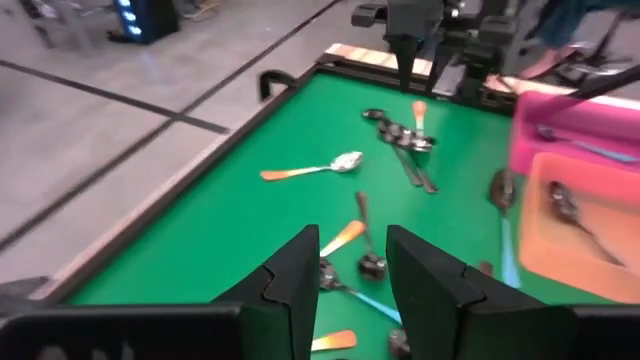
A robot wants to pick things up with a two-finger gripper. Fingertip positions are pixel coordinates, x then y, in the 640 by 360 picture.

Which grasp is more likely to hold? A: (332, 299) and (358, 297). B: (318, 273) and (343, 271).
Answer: B

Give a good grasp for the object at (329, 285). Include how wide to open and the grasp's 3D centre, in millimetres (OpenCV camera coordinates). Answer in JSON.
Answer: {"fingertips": [[314, 280], [345, 273]], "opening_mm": 40, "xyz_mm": [9, 119, 410]}

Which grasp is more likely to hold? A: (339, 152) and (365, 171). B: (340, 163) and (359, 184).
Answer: A

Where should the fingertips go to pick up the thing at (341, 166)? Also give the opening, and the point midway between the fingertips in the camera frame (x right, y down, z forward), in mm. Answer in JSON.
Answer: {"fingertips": [[340, 153], [359, 173]], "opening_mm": 60, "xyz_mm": [45, -34, 561]}

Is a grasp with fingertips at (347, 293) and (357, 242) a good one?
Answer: No

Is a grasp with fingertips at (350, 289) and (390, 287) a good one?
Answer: No

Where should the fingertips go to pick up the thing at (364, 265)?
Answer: [[349, 267], [388, 268]]

